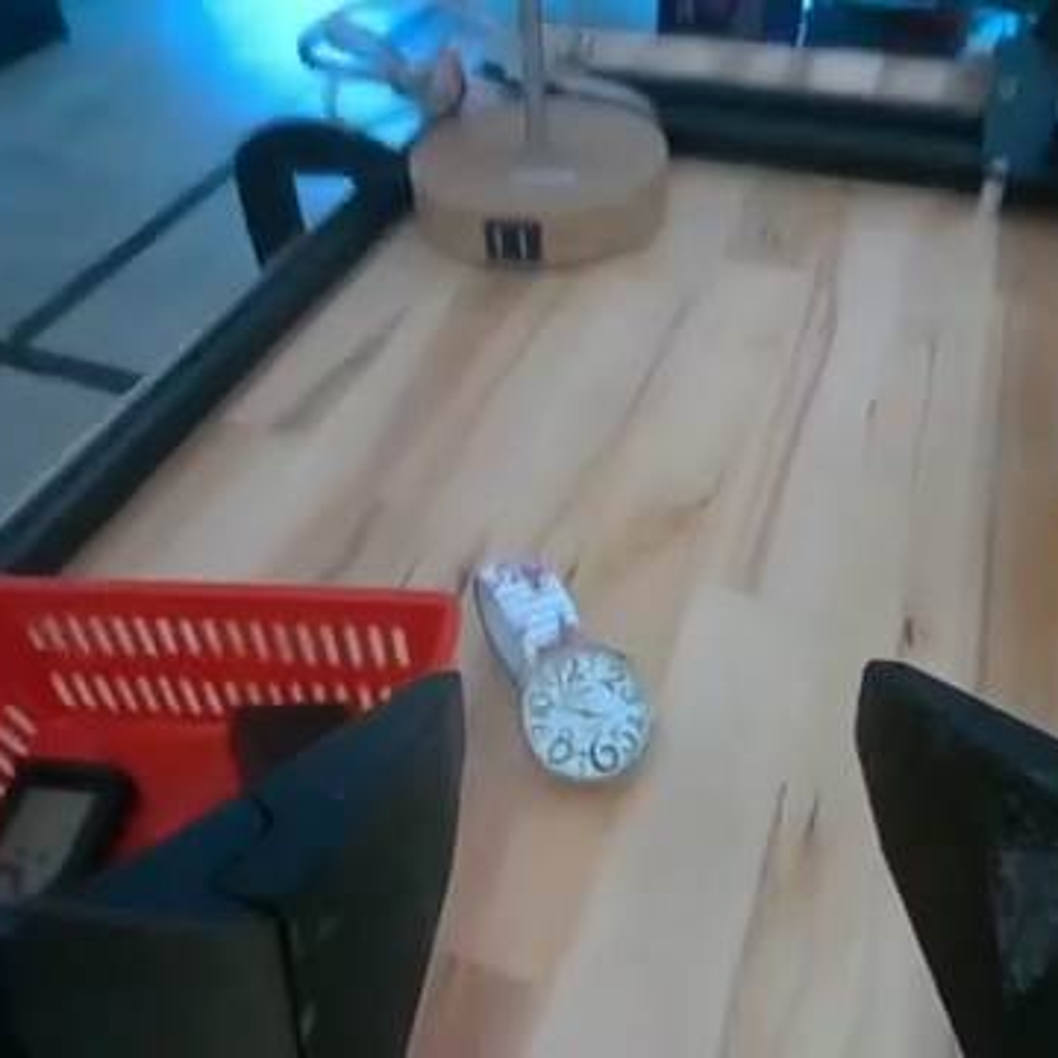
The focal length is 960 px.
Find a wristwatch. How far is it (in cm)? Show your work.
Pixel: (583, 689)
Edge pixels: (528, 561), (607, 779)
Apparent size = √((607 − 528)² + (779 − 561)²) = 232 px
Physical size ≈ 7.1 cm
Depth = focal length × physical size / apparent size = 960 × 7.1 / 232 = 29.4 cm
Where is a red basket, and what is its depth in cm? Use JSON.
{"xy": [54, 671], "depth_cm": 28.7}
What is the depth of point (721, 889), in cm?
26.4
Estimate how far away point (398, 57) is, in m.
0.507
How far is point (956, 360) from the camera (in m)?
0.426
